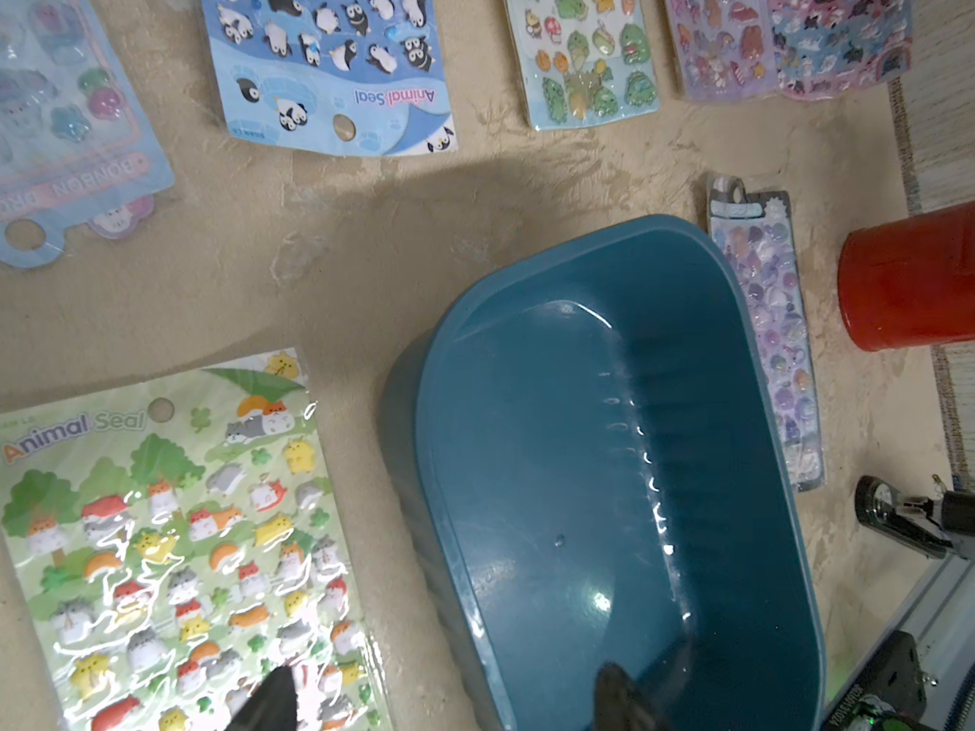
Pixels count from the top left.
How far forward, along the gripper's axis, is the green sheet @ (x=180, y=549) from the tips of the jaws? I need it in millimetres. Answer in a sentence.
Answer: The along-axis distance from the fingertips to the green sheet @ (x=180, y=549) works out to 69 millimetres.
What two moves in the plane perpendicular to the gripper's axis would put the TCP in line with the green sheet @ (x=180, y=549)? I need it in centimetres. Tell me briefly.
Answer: Shift 9.3 centimetres left and 3.0 centimetres down.
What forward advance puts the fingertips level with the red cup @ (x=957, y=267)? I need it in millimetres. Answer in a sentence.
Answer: The along-axis distance from the fingertips to the red cup @ (x=957, y=267) works out to 254 millimetres.
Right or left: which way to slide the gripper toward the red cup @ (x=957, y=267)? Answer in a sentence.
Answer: For alignment with the red cup @ (x=957, y=267), the direction of travel is right.
